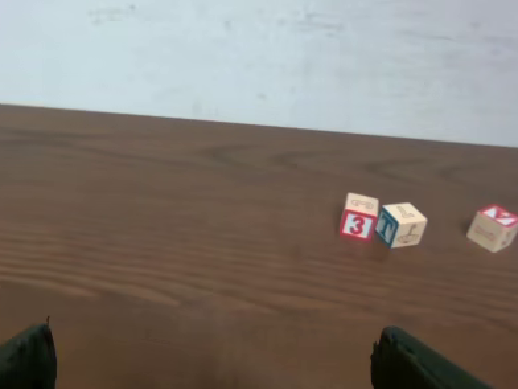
distance from camera to the blue-sided cube @ (402, 226) in inches?
14.9
Looking at the picture, what's the actual width of the red-faced cube @ (494, 226) in inches?
1.6
Report the depth value at the red-faced cube @ (494, 226). [inches]
15.3
